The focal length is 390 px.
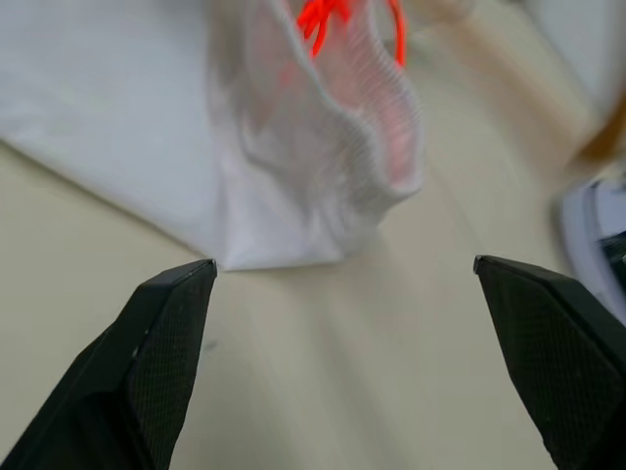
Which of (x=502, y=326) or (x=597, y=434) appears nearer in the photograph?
(x=597, y=434)

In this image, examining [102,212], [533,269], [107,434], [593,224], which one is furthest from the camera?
[593,224]

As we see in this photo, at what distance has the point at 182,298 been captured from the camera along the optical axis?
78 millimetres

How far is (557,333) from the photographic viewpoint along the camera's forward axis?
0.069 m

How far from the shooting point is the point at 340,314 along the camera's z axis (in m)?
0.217

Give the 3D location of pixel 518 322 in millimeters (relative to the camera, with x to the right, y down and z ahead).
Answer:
(45, 19, 82)

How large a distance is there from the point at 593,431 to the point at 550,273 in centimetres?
2.9

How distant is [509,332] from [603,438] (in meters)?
0.028

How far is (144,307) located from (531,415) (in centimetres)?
7.9

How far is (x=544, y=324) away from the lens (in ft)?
0.237

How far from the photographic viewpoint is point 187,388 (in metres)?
0.079

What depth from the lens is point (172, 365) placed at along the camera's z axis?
72mm

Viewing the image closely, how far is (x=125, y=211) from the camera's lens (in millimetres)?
181

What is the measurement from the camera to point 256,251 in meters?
0.198

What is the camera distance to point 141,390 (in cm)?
6.0

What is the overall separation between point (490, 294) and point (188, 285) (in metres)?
0.072

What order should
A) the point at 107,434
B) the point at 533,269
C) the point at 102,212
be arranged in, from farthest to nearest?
the point at 102,212, the point at 533,269, the point at 107,434

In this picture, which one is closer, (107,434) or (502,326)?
(107,434)

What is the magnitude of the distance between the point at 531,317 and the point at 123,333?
77 millimetres

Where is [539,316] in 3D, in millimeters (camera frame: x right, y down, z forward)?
(45, 16, 74)

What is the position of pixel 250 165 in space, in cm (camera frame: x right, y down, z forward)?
(-3.1, -3.8, 21.1)

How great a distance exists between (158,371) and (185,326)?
1.4 centimetres

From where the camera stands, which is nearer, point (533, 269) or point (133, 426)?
point (133, 426)
